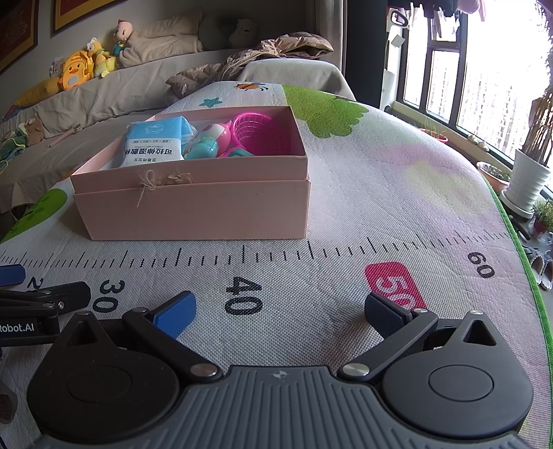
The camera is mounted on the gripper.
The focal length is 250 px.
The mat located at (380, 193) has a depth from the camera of 263 millimeters.
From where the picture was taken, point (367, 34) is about 890 millimeters away.
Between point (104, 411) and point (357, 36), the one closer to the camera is point (104, 411).
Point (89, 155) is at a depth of 690 millimeters.
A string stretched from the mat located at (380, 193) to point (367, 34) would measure 1129 millimeters.
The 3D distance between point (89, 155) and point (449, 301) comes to 998 millimeters.
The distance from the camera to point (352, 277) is 172 millimeters.
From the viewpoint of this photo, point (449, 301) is 150 millimeters away.
